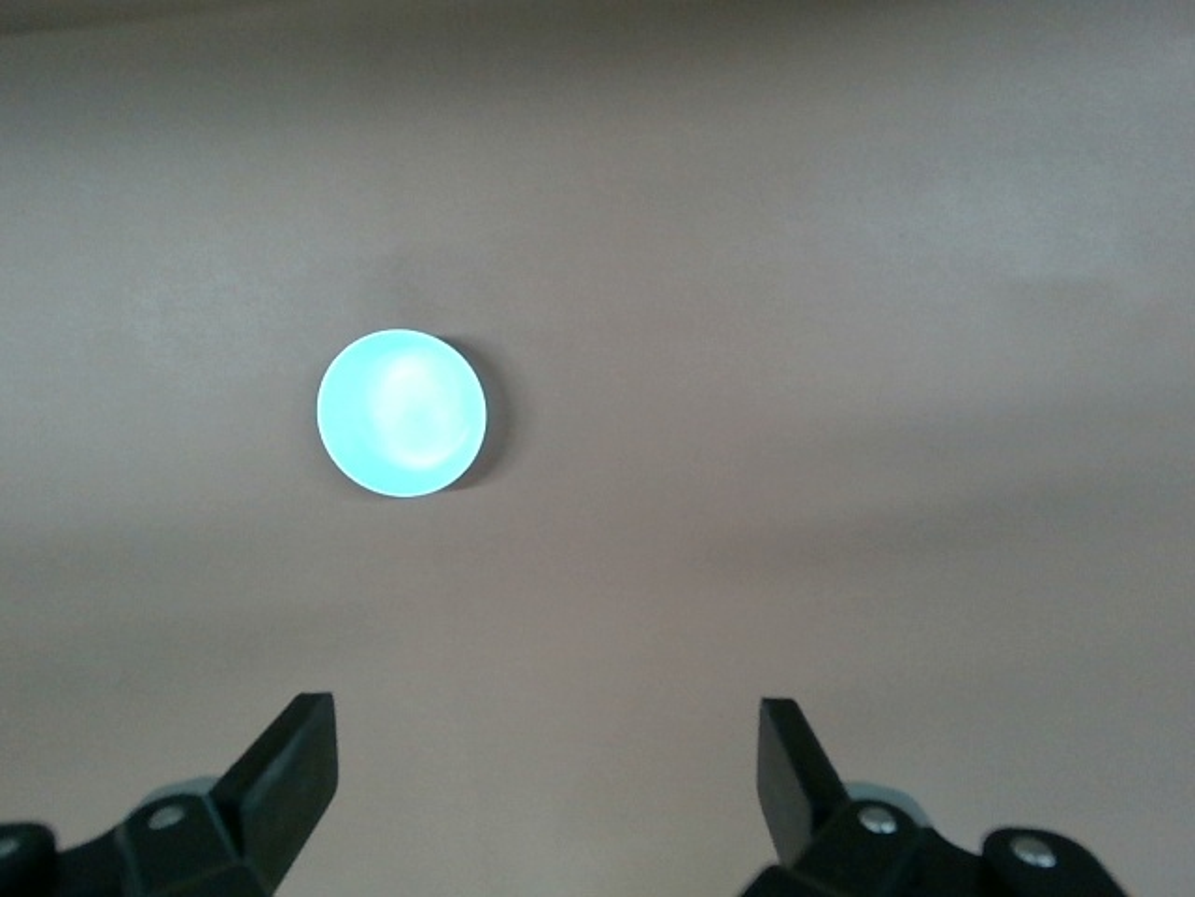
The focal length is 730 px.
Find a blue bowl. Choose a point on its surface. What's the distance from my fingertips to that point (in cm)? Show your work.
Where the fingertips would meet: pixel (554, 714), depth ~ 16.4 cm
Blue bowl: pixel (402, 413), depth ~ 55.1 cm
Forward = object depth - fingertip depth = 55.1 - 16.4 = 38.7 cm
Right of the fingertips ~ -14.2 cm
Down from the fingertips ~ -8.8 cm
Straight-line distance = sqrt(forward**2 + right**2 + down**2) = sqrt(38.7**2 + (-14.2)**2 + (-8.8)**2) = 42.2 cm
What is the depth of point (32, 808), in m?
0.598
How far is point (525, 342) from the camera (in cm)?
55.1
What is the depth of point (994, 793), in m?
0.609
